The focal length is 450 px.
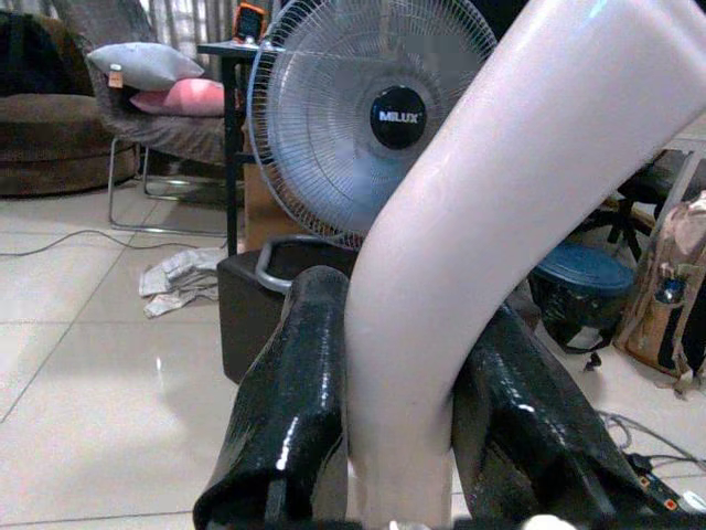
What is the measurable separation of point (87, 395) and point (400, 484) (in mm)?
1038

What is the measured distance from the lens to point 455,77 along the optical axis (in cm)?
72.8

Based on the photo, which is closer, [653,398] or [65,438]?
[65,438]

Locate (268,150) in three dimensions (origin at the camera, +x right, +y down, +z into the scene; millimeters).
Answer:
(-138, -169, 706)

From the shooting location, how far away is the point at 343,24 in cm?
67.9

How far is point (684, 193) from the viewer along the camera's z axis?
3.842ft

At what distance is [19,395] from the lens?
89.8 centimetres

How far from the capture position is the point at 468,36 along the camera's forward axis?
730 millimetres

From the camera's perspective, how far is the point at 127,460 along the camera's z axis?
0.798 metres

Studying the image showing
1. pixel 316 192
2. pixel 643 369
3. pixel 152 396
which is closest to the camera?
pixel 316 192

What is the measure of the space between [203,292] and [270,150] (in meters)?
0.691

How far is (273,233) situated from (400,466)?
45.79 inches

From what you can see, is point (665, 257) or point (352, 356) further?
point (665, 257)

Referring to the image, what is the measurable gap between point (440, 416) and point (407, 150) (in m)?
0.693

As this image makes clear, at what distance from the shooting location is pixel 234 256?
900 mm

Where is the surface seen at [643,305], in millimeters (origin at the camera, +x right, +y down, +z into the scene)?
(747, 124, 1166)

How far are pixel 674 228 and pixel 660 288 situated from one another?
15.4cm

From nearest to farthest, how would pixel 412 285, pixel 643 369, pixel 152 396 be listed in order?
pixel 412 285 < pixel 152 396 < pixel 643 369

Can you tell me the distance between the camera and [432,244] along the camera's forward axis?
0.062 meters

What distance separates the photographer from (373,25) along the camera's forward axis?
2.253 feet

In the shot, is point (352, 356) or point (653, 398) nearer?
point (352, 356)

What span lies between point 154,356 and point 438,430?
1097mm

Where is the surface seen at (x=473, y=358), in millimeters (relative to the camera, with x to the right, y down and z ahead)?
(17, 15, 65)
